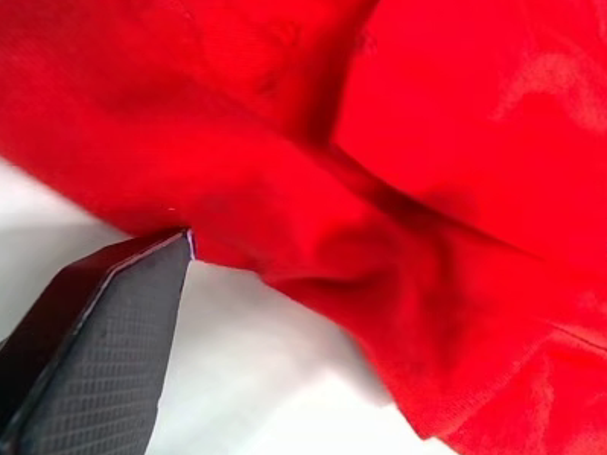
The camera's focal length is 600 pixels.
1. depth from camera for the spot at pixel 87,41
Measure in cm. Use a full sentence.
Along the camera's viewing axis, the spot at pixel 87,41 is 9 cm out.
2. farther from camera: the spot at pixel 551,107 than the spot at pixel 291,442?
yes
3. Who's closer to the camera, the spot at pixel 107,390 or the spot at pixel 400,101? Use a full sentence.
In the depth comparison of the spot at pixel 107,390 and the spot at pixel 400,101, the closer one is the spot at pixel 107,390.
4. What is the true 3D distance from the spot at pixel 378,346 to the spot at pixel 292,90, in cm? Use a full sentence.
The Euclidean distance from the spot at pixel 378,346 to the spot at pixel 292,90 measures 5 cm.
